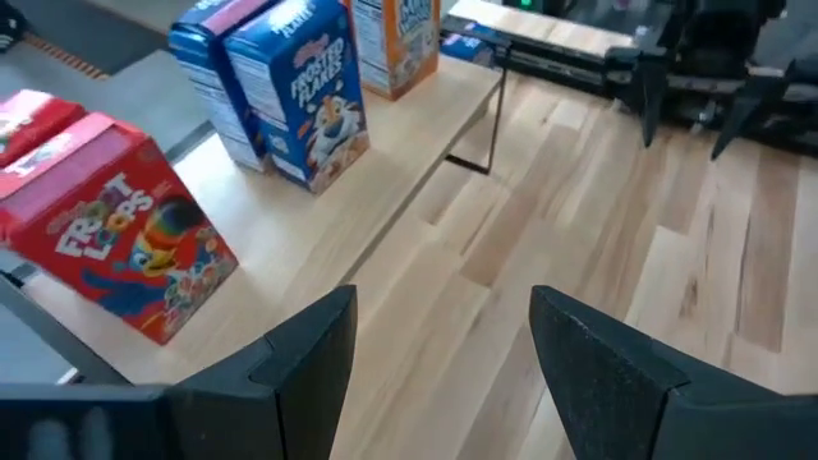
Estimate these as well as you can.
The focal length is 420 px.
Relative to my fingertips, how far to the side is the red box at pixel (104, 219), in centimetres? Round it. Reply in plain English. Answer: The TCP must translate sideways to align with the red box at pixel (104, 219), by 16cm left.
Going 22cm along the direction the fingers point: short of the red box at pixel (104, 219) still? Answer: No
To get the tool pointing straight at the blue box at pixel (290, 50), which way do I go and by how much, in centimetres? Round it. Reply in plain English. Answer: To face the blue box at pixel (290, 50) head-on, the hand should translate 8cm left and 7cm up.
How far left or right of the fingertips is the orange box at pixel (396, 23), in centimetres? Round it. Reply in plain English. Answer: The side offset from the fingertips to the orange box at pixel (396, 23) works out to 2cm left.
